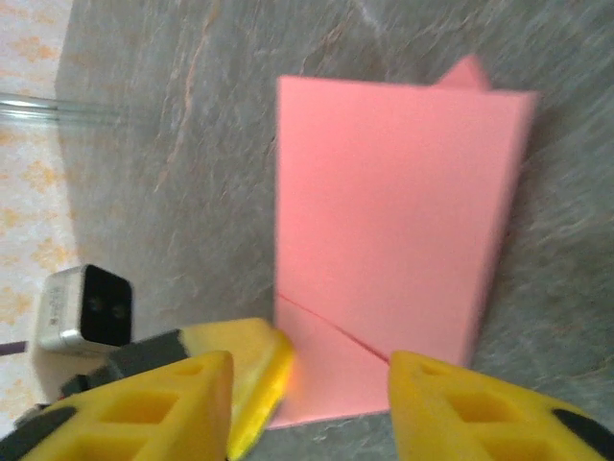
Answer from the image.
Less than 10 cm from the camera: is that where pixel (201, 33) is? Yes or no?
No.
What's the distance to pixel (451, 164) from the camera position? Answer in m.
0.116 m.
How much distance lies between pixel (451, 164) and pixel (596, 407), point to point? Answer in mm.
77 mm.
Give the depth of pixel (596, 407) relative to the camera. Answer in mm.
100 mm.
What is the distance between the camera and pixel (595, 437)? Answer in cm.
5.6 cm.
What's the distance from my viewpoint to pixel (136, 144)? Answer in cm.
35.0 cm.
